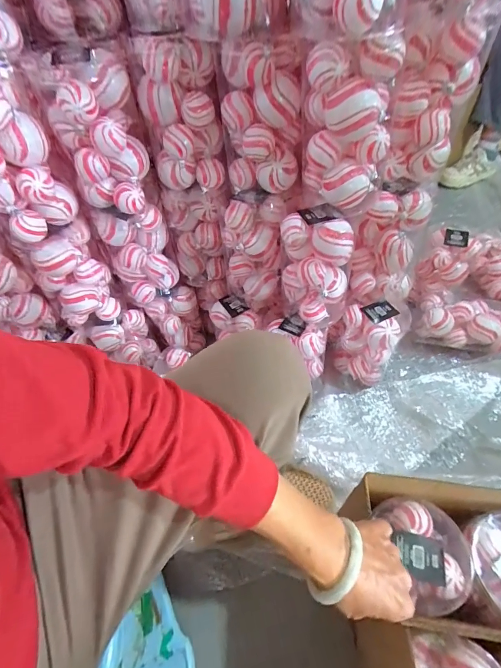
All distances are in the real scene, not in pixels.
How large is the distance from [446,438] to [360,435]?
172 mm

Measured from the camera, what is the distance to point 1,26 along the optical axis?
45.6cm

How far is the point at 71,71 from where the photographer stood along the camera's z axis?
0.438 m

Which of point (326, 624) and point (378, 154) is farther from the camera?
point (326, 624)

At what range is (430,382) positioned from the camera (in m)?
0.816

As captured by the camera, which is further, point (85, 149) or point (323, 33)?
point (85, 149)

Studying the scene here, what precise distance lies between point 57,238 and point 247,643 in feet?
2.451

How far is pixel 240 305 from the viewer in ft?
2.448

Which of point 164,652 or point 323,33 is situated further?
point 164,652

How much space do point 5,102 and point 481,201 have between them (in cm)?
155.2

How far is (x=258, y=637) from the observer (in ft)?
1.887

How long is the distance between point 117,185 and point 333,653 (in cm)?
83.5

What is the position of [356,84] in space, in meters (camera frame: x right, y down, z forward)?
(0.136, -0.321, 0.443)

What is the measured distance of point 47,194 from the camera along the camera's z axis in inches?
20.78

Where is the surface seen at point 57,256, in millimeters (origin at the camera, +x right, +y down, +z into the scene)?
(-320, -129, 572)

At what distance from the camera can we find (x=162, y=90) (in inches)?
20.73

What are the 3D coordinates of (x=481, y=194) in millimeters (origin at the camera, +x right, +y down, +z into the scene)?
(927, -558, 1383)

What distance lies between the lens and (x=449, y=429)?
2.392ft

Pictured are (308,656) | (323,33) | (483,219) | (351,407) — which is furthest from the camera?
(483,219)

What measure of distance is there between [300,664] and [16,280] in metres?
0.799

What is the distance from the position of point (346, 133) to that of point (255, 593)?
74.7cm

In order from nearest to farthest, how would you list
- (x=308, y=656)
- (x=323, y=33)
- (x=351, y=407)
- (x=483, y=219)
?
(x=323, y=33) → (x=308, y=656) → (x=351, y=407) → (x=483, y=219)

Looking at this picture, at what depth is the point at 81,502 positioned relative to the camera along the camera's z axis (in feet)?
1.104
